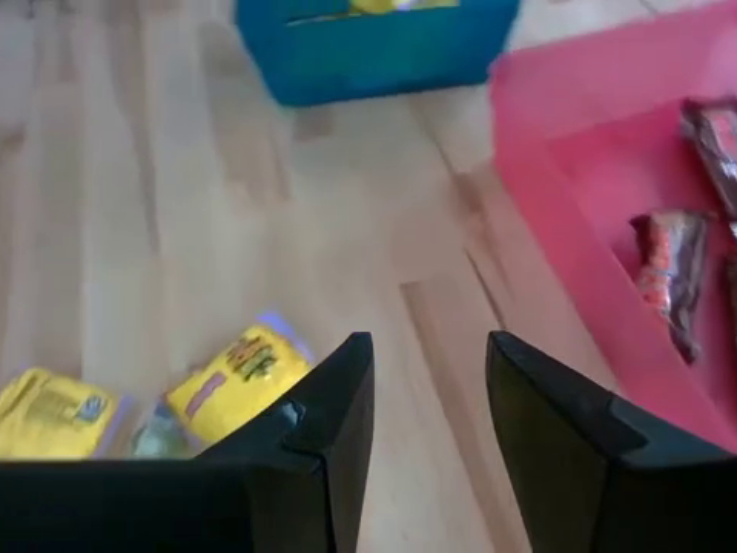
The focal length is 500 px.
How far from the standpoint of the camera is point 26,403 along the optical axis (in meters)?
0.254

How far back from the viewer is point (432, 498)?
226 mm

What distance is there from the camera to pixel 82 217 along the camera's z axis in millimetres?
330

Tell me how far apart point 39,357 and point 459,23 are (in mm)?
315

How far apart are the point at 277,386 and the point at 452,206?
0.489 feet

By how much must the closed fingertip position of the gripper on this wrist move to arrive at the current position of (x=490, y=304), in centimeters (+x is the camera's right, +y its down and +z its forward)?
(5.1, -0.3, 16.2)

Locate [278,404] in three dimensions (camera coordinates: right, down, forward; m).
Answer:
(-0.013, 0.018, 0.073)

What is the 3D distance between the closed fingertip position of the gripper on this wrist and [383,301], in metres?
0.170

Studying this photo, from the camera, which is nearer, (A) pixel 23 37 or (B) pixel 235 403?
(B) pixel 235 403

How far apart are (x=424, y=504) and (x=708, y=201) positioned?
0.240 meters

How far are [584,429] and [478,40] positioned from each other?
0.315 metres

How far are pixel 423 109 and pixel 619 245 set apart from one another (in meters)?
0.161

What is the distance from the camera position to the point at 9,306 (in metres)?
0.301

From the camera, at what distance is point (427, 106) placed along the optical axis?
0.352 metres

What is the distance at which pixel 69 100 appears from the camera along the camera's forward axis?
39.2cm

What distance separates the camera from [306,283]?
0.949 ft

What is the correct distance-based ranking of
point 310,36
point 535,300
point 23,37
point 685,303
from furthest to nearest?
point 23,37, point 310,36, point 535,300, point 685,303

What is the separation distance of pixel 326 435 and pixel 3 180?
38.9cm

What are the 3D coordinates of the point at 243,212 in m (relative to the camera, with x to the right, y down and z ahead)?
(-0.078, -0.040, 0.320)

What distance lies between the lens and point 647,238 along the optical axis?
25.3cm

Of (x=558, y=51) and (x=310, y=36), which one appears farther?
(x=310, y=36)

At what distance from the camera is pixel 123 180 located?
1.127ft

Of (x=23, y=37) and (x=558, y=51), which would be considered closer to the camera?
(x=558, y=51)

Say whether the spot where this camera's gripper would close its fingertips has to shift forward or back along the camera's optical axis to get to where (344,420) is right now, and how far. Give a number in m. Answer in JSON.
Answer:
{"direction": "back", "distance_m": 0.041}

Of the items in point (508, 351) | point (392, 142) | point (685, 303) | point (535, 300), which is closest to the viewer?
point (508, 351)

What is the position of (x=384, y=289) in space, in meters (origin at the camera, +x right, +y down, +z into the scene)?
(0.010, 0.007, 0.282)

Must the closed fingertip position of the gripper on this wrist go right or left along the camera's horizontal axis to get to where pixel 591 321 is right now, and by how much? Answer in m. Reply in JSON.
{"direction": "right", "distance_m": 0.098}
